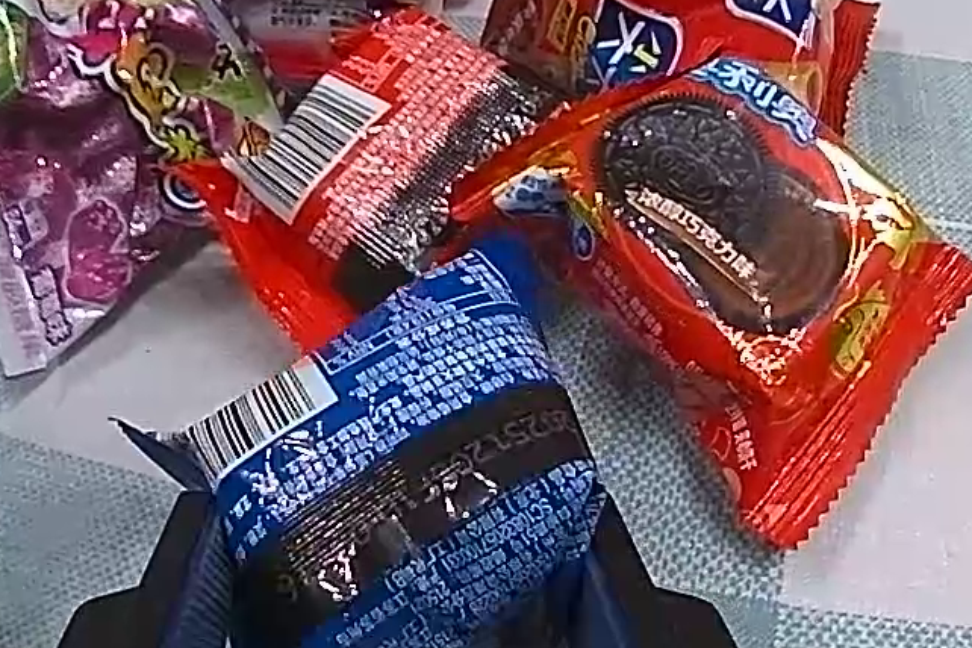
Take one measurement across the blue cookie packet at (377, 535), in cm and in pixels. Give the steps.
Real span ≈ 4.7 cm
Edge pixels: (235, 588), (591, 458)
Span in pixels = √((591 - 235)² + (588 - 458)²) = 379 px
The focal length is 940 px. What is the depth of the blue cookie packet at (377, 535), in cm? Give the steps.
Distance = focal length × real span / span in pixels = 940 × 4.7 / 379 = 11.7 cm
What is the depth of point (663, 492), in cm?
15.9
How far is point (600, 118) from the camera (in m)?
0.151
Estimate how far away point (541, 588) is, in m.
0.113
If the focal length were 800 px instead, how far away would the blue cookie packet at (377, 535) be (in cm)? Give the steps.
Distance = focal length × real span / span in pixels = 800 × 4.7 / 379 = 9.9 cm
